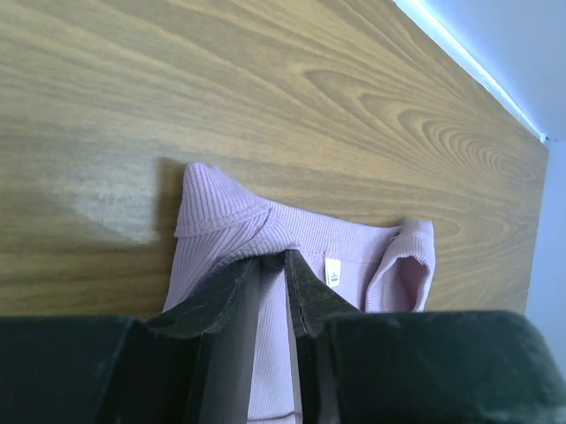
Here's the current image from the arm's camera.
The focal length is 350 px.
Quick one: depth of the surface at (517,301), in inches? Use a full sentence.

From where the picture was taken, the surface at (517,301) is about 21.4in away.

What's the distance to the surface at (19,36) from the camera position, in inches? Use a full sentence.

Seen from the camera, the surface at (19,36) lies at a depth of 3.6in.

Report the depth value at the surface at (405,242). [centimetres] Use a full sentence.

In this image, the depth of the surface at (405,242) is roughly 22.2cm.

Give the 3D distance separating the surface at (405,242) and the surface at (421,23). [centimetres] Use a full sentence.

The surface at (405,242) and the surface at (421,23) are 15.1cm apart.

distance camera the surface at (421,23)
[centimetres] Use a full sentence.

From the viewpoint of this photo, the surface at (421,23) is 23.5cm away.

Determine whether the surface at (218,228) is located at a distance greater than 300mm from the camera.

Nope.

